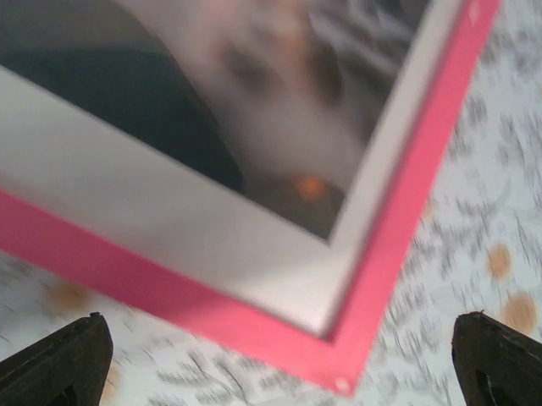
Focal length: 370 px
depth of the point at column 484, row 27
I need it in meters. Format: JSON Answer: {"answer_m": 0.230}
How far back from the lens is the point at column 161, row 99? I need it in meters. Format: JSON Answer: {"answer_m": 0.175}
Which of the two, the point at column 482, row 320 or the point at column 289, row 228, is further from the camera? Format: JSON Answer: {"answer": "point at column 289, row 228"}
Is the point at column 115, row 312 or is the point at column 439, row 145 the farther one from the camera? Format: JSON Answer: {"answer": "point at column 439, row 145"}
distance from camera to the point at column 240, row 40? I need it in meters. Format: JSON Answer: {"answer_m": 0.188}
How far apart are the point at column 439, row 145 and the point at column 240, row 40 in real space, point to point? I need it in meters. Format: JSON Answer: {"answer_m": 0.128}
